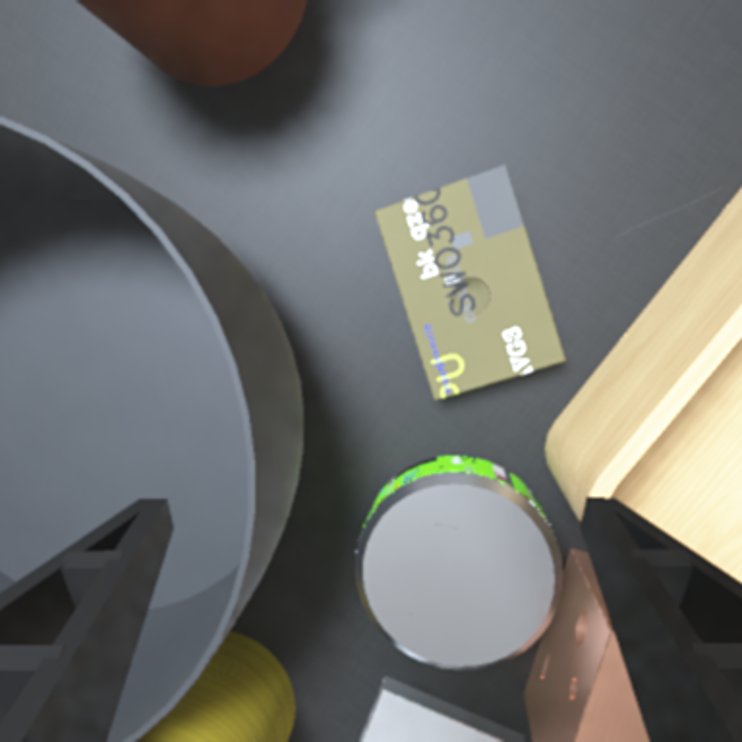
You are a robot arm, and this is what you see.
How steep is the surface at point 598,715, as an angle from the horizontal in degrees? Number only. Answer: 0
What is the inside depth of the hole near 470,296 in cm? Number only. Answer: 0.5
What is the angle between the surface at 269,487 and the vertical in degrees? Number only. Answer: 1
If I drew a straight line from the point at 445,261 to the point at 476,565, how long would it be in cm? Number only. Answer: 12.5
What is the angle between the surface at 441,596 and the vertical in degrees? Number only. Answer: 90
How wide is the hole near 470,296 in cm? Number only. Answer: 1.6
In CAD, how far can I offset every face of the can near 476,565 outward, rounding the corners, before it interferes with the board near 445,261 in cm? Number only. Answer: 2.7
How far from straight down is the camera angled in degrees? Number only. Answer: 10
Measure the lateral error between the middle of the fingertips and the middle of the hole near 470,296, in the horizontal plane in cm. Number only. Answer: 4.2
